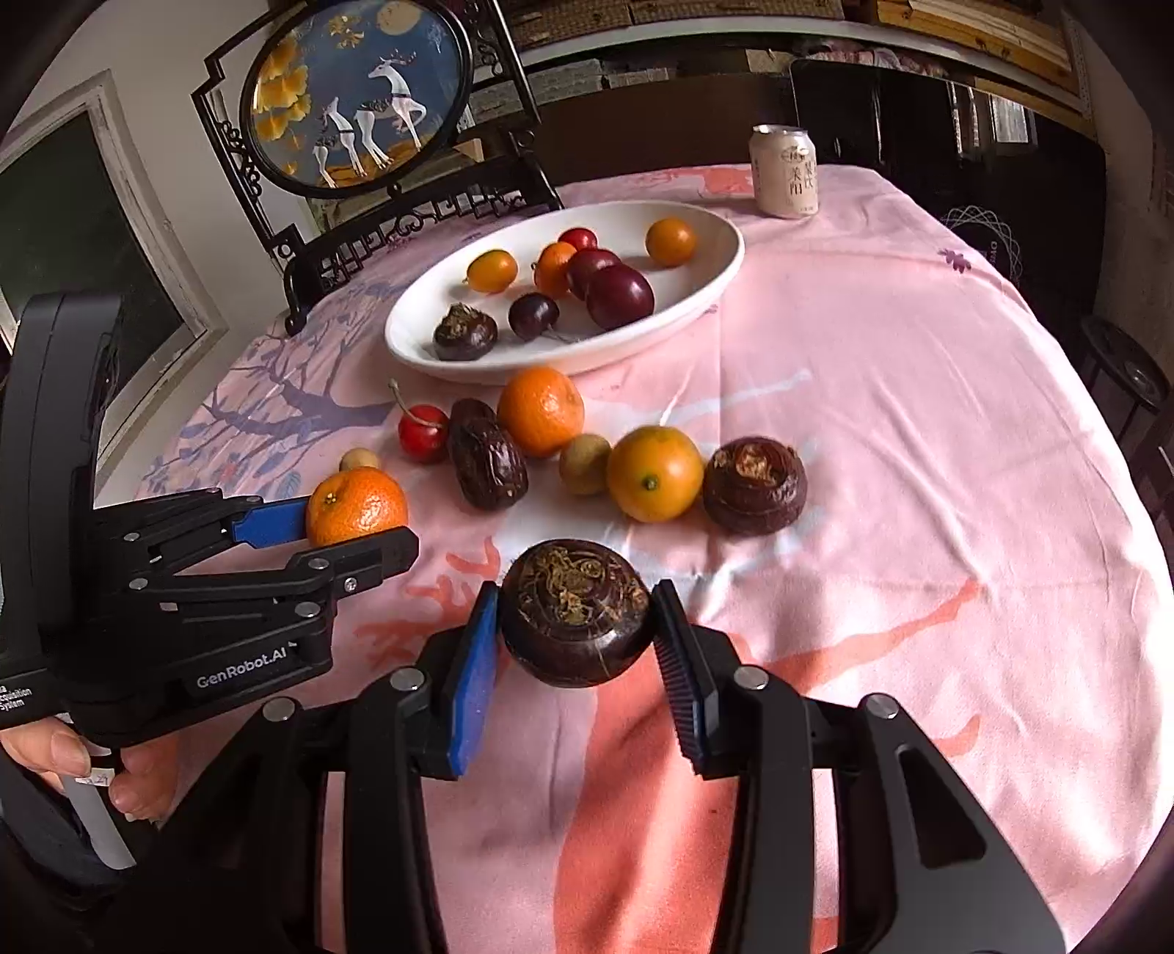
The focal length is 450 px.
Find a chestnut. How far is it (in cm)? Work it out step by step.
Location: (572, 607)
Endpoints: (498, 613), (650, 613)
Size in the image = 650 - 498 = 152 px
Real size ≈ 3.7 cm
Depth = focal length × real size / size in the image = 450 × 3.7 / 152 = 11.0 cm
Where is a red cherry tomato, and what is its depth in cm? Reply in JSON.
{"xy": [422, 442], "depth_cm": 21.8}
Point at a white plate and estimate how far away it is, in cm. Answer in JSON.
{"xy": [629, 227], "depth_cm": 34.5}
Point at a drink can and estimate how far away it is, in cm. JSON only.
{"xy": [780, 150], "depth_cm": 29.3}
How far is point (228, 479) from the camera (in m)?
0.291
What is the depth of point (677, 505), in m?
0.155
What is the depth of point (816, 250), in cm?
27.3
